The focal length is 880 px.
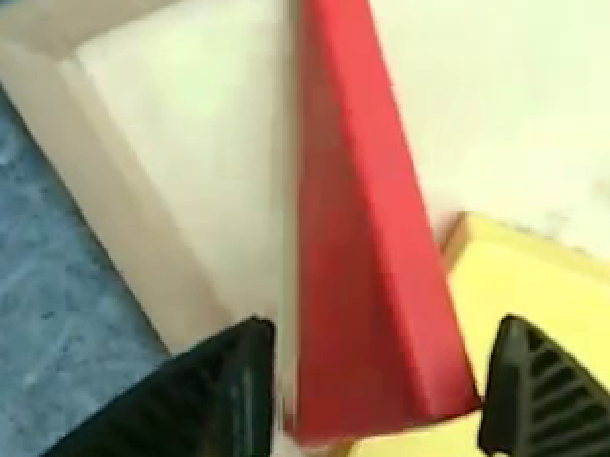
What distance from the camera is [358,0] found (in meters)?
0.124

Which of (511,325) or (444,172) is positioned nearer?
(511,325)

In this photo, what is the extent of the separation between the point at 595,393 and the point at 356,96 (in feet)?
0.163

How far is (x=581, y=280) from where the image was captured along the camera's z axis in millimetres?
145

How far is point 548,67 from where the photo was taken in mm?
134

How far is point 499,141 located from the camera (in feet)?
0.463

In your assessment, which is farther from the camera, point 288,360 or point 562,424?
point 288,360

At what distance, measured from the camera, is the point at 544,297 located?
14.8 cm

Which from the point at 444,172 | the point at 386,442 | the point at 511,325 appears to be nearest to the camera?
the point at 511,325

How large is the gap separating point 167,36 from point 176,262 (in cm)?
4.0

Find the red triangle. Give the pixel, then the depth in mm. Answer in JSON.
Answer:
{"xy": [358, 241], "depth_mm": 123}

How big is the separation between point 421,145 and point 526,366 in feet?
0.146

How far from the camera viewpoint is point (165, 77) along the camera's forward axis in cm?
13.7

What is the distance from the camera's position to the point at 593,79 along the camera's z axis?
13.5 cm

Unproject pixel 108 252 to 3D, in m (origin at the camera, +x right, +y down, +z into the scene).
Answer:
(-0.034, 0.004, 0.152)

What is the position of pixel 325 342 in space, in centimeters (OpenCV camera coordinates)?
(0.3, 1.8, 13.7)

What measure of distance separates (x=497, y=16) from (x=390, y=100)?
23 millimetres

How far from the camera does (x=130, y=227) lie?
14.8 centimetres
